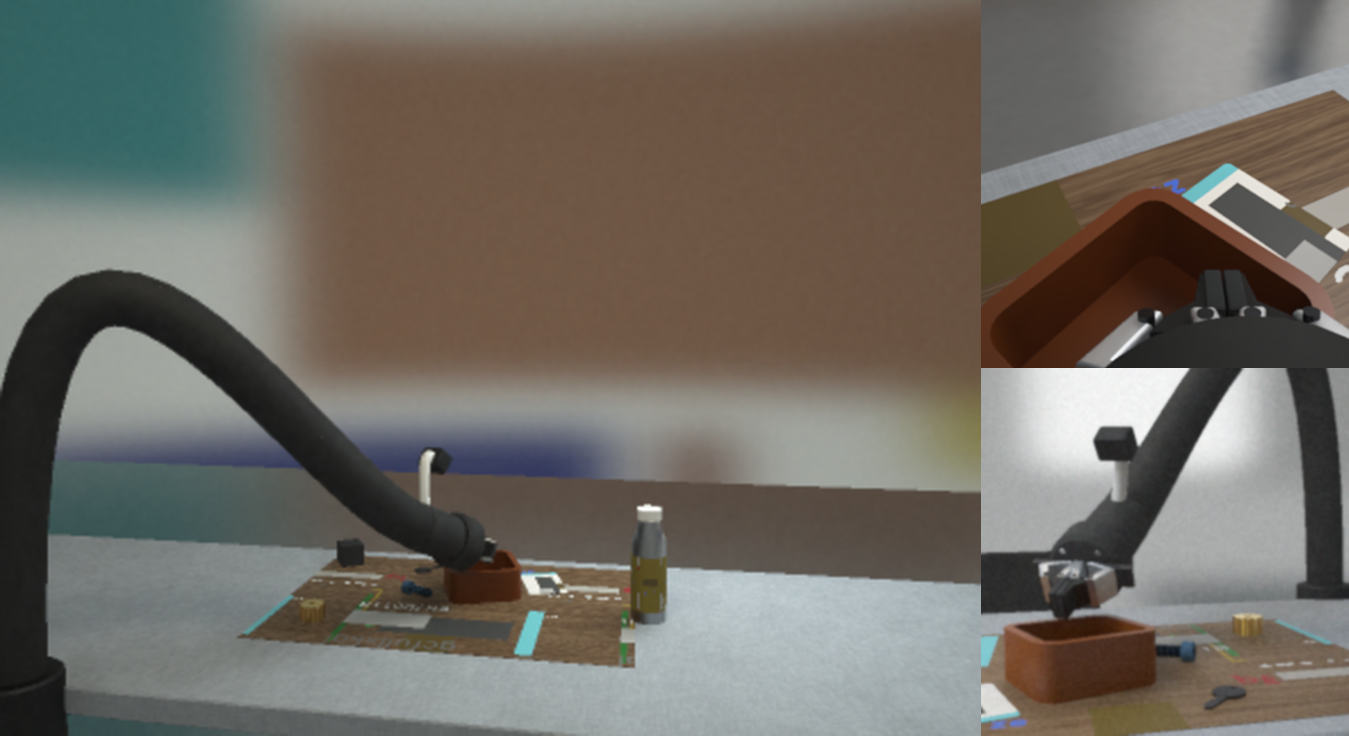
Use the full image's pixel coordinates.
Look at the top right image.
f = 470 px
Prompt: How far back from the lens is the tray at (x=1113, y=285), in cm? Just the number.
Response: 21.8

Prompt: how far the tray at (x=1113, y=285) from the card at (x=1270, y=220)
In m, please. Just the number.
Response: 0.090

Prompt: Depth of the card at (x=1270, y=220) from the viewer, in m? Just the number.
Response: 0.250

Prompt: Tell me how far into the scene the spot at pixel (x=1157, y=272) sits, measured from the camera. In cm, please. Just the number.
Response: 22.3

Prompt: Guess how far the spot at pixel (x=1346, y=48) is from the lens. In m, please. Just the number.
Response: 1.984

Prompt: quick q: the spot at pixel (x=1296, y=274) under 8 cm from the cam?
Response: No

